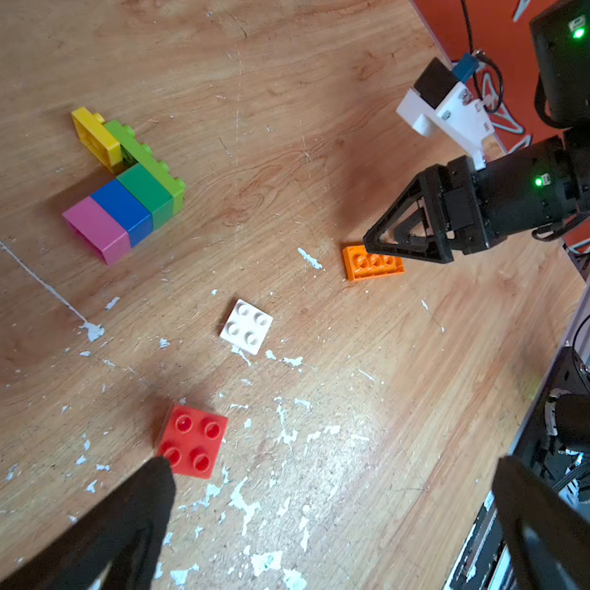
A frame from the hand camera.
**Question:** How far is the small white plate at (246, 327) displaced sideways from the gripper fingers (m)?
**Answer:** 0.067 metres to the left, approximately.

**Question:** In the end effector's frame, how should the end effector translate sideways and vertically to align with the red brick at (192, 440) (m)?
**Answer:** The gripper should go 0.078 metres to the left and 0.068 metres down.

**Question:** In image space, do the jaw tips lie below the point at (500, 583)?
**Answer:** No.

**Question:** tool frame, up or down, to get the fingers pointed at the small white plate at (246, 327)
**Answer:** Shift down.

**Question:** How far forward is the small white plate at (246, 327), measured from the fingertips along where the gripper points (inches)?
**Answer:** That'd be 6.1 inches.

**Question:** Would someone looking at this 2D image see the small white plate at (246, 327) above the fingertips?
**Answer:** Yes.

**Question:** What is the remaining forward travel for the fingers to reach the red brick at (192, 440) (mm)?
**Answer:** Roughly 66 millimetres.

